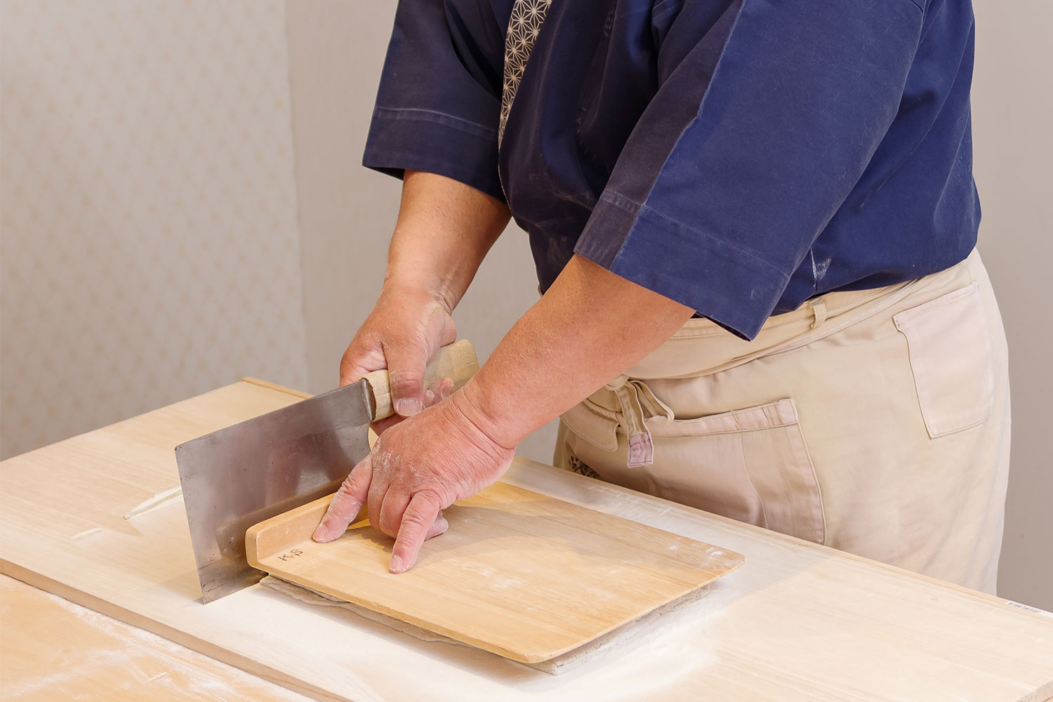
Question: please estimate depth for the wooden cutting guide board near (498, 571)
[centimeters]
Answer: 108.8 cm.

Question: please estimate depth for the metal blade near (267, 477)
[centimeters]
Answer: 113.8 cm.

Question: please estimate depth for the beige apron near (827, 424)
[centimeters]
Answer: 119.5 cm.

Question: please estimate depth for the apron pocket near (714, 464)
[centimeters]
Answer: 123.2 cm.

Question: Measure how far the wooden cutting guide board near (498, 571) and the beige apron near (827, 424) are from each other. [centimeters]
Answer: 29.3 cm.

